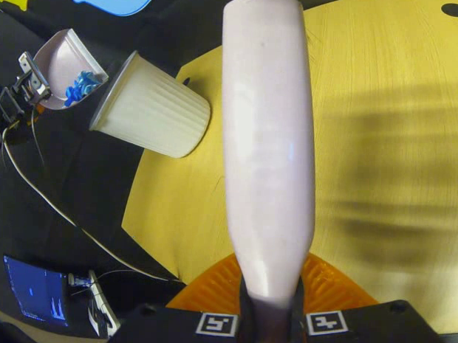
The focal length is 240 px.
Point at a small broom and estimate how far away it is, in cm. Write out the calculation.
Location: (267, 150)
Edge pixels: (226, 200), (315, 196)
Size in the image = √((315 - 226)² + (200 - 196)²) = 89 px
Actual size ≈ 3.5 cm
Distance from the camera = focal length × actual size / size in the image = 240 × 3.5 / 89 = 9.4 cm
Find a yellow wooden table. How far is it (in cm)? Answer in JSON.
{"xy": [439, 164], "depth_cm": 20.7}
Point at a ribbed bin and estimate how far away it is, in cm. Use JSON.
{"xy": [153, 108], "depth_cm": 44.2}
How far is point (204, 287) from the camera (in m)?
0.10
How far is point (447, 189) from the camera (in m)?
0.20
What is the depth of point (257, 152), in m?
0.09
